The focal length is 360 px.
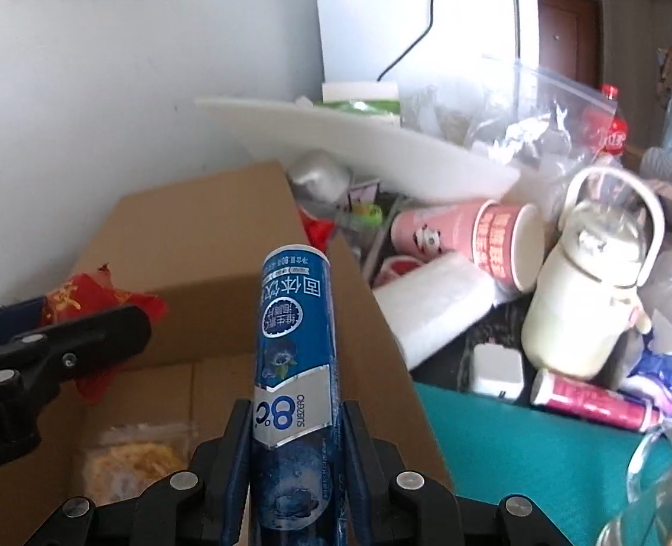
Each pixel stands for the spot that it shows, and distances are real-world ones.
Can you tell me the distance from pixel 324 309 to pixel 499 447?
209mm

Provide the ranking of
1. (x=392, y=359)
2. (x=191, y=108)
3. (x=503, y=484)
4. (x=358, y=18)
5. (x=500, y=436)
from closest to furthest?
1. (x=392, y=359)
2. (x=503, y=484)
3. (x=500, y=436)
4. (x=191, y=108)
5. (x=358, y=18)

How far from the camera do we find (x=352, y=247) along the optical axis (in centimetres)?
37.8

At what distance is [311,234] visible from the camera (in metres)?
0.343

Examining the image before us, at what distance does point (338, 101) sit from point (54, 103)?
16.03 inches

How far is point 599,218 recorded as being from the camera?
0.763 feet

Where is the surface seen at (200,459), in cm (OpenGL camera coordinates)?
(-3.4, -4.7, -7.8)

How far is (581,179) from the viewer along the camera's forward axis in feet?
0.826

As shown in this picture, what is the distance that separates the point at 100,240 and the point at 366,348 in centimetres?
31.2

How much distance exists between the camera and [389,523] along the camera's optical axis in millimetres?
62

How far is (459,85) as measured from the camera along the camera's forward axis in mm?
708

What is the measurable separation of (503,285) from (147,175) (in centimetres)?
51.4

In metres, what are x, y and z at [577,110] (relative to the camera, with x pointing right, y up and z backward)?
(0.287, 0.199, -0.330)

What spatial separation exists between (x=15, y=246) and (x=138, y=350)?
373mm

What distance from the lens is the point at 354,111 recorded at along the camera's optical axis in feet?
1.647

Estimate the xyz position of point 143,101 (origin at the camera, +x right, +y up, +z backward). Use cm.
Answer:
(-28.1, 27.2, -45.7)

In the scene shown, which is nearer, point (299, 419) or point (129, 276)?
point (299, 419)

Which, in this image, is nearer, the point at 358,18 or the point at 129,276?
the point at 129,276

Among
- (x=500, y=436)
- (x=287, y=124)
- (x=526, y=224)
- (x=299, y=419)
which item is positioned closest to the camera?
(x=299, y=419)

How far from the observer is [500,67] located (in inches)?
14.40

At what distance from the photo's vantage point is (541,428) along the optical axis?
0.245 m

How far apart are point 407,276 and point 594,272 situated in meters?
0.173

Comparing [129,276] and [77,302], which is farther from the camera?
[129,276]
